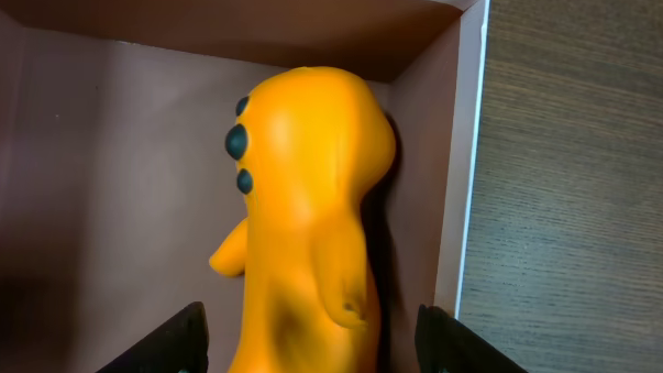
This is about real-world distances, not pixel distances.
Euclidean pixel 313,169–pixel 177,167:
3.6 in
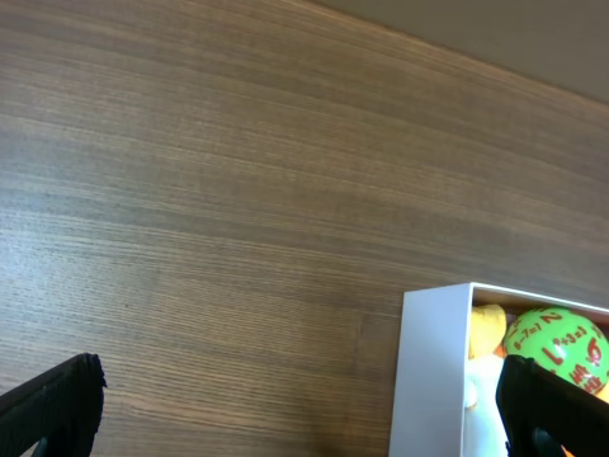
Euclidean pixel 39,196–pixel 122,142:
2.8 in
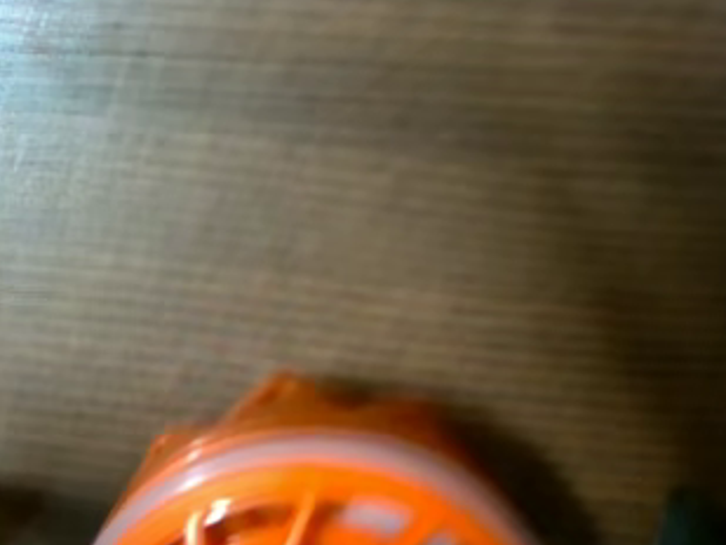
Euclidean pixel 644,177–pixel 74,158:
2.7 in
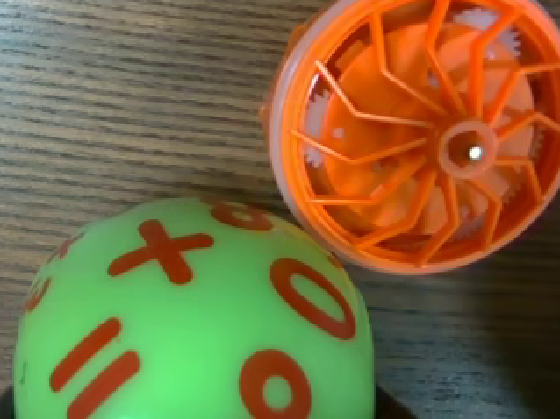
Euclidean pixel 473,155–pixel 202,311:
2.0 in
